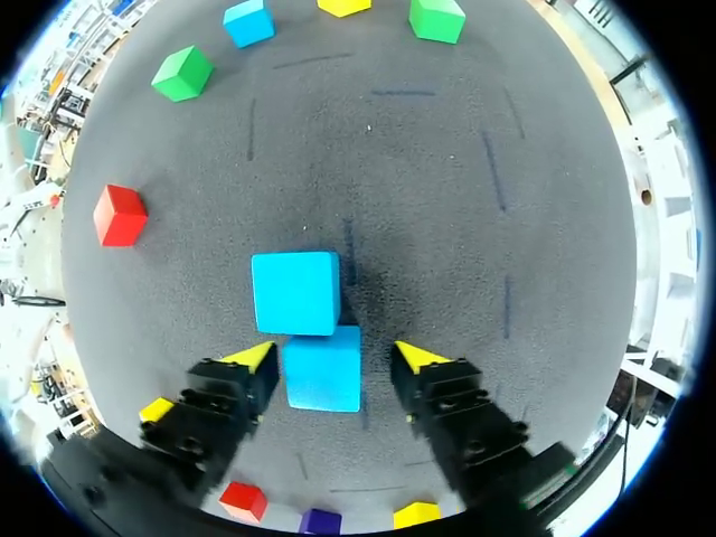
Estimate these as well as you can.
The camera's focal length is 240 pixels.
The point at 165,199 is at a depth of 11.7 cm.
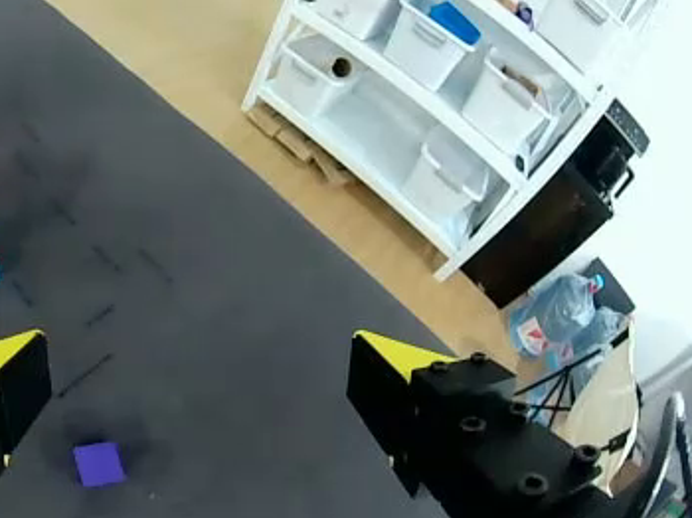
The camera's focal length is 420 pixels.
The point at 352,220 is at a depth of 168.2 cm.
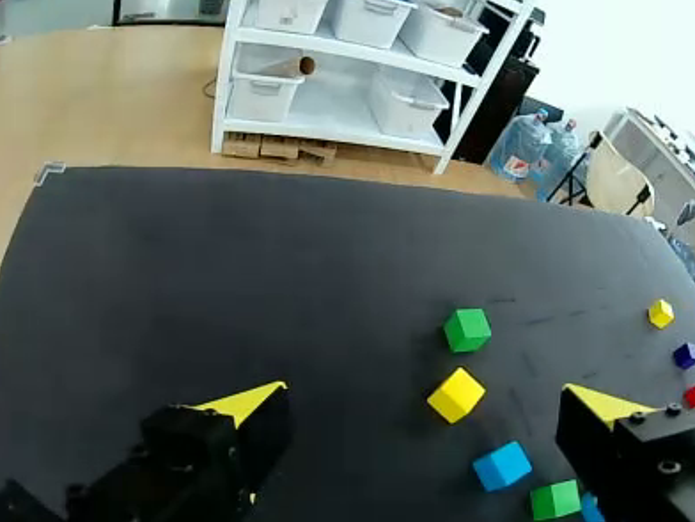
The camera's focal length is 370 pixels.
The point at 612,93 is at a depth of 211.7 cm.
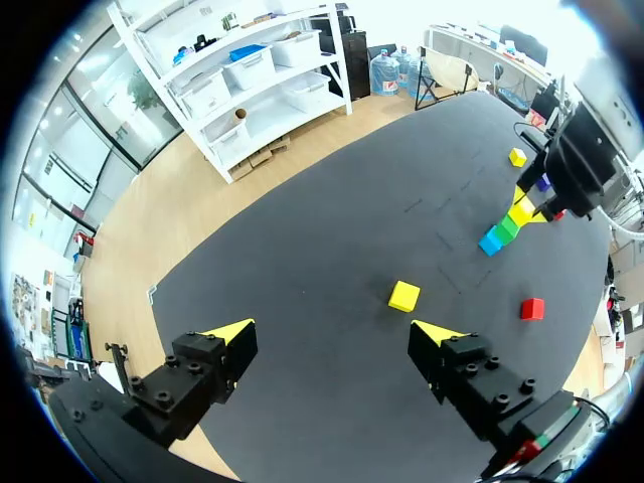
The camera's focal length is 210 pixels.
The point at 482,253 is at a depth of 27.3 cm.
